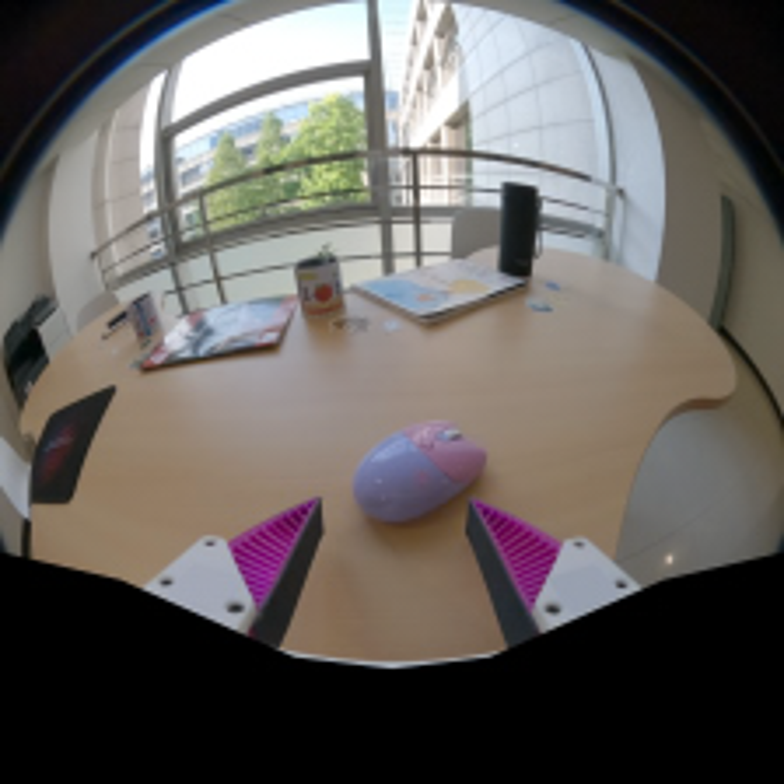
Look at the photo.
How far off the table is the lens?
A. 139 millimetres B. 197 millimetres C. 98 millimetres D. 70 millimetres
B. 197 millimetres
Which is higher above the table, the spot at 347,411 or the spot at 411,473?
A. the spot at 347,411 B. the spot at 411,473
B. the spot at 411,473
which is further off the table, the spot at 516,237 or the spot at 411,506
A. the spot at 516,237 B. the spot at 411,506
A. the spot at 516,237
